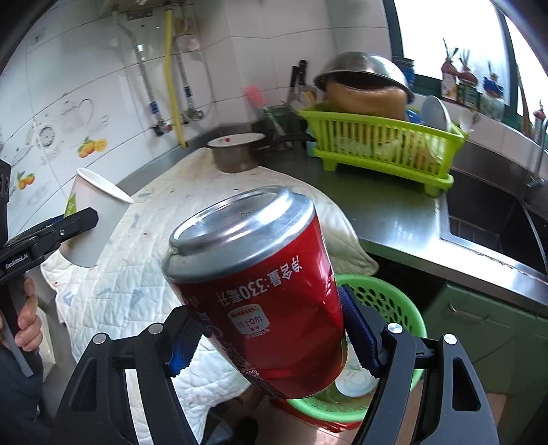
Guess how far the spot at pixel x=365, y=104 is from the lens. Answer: Somewhere near 38.0 centimetres.
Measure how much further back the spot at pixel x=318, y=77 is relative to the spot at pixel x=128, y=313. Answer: Around 12.6 centimetres, I think.
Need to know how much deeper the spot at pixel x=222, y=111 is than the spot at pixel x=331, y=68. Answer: That's about 33.8 centimetres.
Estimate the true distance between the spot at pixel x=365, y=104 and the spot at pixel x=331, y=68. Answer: About 13.1 centimetres, straight-line.
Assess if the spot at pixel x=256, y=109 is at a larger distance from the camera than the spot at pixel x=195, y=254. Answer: Yes
